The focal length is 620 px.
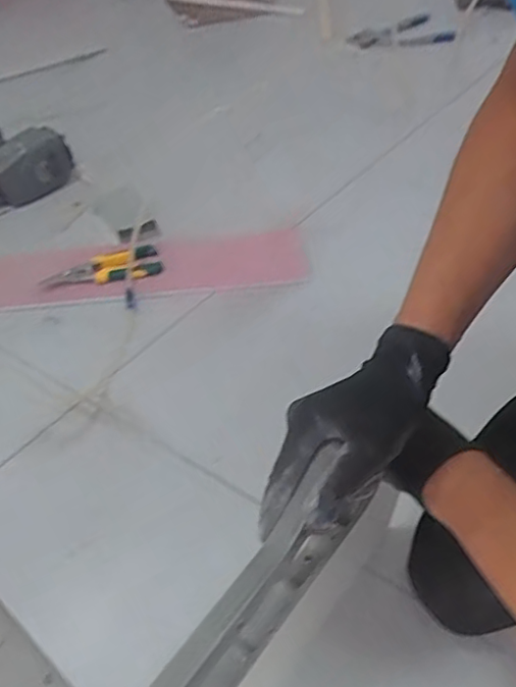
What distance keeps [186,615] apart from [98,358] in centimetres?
46.5

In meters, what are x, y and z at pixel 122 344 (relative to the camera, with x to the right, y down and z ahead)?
(-0.216, 0.009, 0.994)

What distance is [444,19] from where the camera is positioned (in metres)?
1.619

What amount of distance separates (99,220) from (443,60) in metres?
0.847

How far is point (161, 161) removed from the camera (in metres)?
1.283

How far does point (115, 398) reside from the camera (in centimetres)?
86.9

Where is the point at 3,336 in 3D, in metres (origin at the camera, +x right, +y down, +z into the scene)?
(-0.391, -0.003, 0.957)

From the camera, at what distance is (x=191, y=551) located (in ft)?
2.265

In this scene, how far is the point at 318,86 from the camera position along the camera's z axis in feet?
4.709

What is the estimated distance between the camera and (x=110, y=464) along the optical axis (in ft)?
2.588

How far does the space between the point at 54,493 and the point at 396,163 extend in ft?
3.038

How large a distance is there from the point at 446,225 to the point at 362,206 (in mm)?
797

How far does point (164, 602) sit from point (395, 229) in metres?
0.760

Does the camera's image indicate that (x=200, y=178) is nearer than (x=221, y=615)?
No

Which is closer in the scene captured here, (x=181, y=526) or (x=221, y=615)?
(x=221, y=615)

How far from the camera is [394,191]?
1.242m

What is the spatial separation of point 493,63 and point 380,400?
1.343 metres

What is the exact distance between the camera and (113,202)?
3.935 feet

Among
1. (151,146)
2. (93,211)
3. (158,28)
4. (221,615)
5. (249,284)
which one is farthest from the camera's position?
(158,28)

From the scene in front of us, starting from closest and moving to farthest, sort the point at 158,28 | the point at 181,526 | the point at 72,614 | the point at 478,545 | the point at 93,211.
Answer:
1. the point at 478,545
2. the point at 72,614
3. the point at 181,526
4. the point at 93,211
5. the point at 158,28

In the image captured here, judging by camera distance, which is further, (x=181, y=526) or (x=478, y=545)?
(x=181, y=526)

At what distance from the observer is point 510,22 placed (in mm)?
1602

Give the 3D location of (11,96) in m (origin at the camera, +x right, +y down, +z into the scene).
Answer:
(-0.556, -0.532, 1.513)
